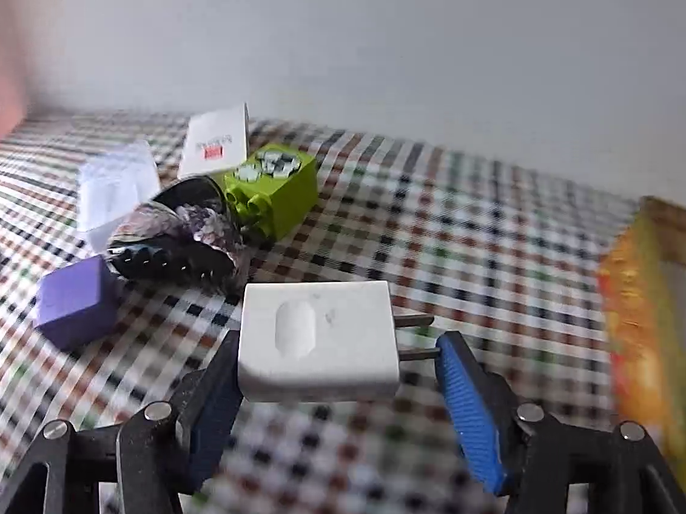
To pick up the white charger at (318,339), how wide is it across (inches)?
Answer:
1.7 in
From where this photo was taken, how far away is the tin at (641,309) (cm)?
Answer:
11.7 cm
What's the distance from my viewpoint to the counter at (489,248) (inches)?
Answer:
7.4 in
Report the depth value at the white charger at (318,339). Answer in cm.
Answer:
10.2 cm
